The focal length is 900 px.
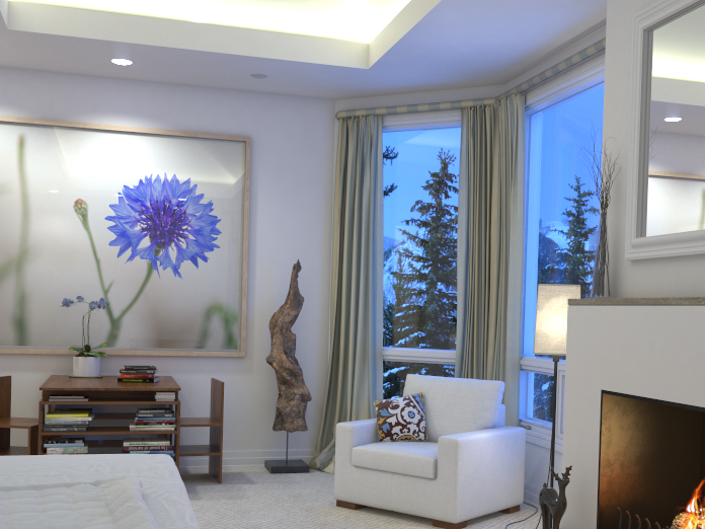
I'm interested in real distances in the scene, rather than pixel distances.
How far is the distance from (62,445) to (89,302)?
1.18m

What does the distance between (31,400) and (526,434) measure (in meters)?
3.07

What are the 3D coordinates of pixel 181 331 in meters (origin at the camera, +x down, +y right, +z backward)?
(0.44, -1.12, -5.91)

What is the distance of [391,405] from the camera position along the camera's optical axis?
488 cm

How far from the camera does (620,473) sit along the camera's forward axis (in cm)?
341

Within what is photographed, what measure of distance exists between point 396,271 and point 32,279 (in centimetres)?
232

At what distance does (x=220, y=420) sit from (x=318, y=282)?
127 centimetres

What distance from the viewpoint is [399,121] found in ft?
19.6

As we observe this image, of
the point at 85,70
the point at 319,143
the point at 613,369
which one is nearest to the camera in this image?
the point at 613,369

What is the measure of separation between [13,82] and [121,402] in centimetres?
221

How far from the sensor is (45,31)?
5.00 metres

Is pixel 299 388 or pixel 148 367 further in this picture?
pixel 299 388

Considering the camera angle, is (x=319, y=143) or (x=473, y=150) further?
(x=319, y=143)

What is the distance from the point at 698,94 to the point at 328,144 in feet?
11.3

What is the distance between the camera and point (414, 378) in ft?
16.7

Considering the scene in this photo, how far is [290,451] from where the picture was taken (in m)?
6.06

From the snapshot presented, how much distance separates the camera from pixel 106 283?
5.81m

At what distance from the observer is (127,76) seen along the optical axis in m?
5.84

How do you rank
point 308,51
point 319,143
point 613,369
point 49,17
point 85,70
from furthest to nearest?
point 319,143
point 85,70
point 308,51
point 49,17
point 613,369

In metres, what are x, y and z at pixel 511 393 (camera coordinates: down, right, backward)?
(0.76, 0.94, -5.23)

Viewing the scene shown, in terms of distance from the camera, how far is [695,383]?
284 cm

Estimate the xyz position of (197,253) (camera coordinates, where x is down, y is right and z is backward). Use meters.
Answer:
(-0.07, -1.02, -5.96)

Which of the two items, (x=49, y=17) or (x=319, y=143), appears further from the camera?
(x=319, y=143)
